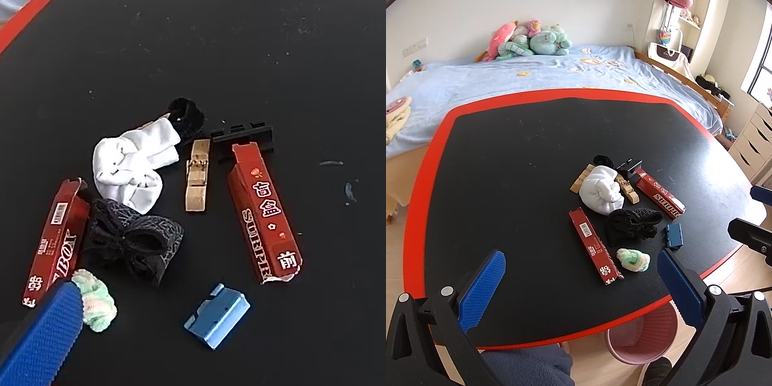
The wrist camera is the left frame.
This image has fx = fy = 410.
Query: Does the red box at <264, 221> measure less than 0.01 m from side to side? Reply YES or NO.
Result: NO
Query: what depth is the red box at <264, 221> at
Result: ~22.4 cm
